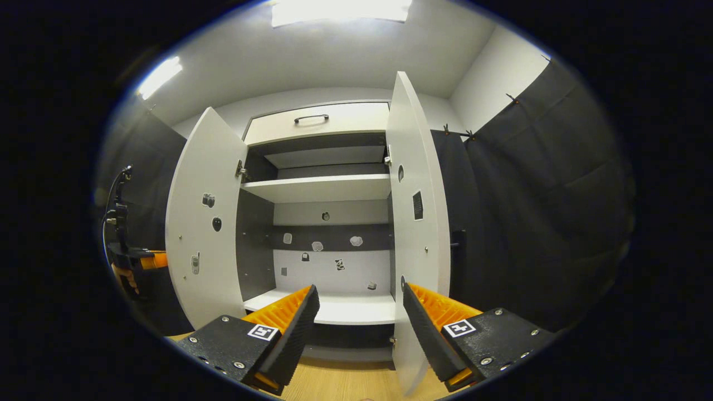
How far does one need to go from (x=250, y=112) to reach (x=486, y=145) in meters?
2.63

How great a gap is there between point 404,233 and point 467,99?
245.1cm

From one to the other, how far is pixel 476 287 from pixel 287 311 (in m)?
1.20

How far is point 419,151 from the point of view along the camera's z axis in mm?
232

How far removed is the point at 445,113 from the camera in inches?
77.64

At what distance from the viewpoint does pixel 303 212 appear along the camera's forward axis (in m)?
0.82

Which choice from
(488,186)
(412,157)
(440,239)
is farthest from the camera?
(488,186)

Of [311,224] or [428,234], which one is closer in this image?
[428,234]

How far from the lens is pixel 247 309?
0.43 m

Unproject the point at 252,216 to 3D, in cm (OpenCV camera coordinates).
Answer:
(-41.4, 5.4, 61.2)

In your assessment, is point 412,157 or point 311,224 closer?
point 412,157

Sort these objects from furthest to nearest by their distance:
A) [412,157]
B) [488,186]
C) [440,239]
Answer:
[488,186]
[412,157]
[440,239]

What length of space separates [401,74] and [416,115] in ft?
0.51

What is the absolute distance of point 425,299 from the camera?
11.6cm

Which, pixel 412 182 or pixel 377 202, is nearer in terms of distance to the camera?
pixel 412 182

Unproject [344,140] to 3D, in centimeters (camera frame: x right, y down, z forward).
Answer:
(-4.5, -25.4, 58.0)

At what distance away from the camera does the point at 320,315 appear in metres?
0.46

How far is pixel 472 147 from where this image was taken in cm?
115.6

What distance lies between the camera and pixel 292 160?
0.73 m

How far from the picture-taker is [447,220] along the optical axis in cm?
18.8

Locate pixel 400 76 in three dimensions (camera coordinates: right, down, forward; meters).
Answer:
(0.086, -0.294, 0.264)

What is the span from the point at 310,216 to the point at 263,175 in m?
0.30

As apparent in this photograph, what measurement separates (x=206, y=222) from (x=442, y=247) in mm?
525
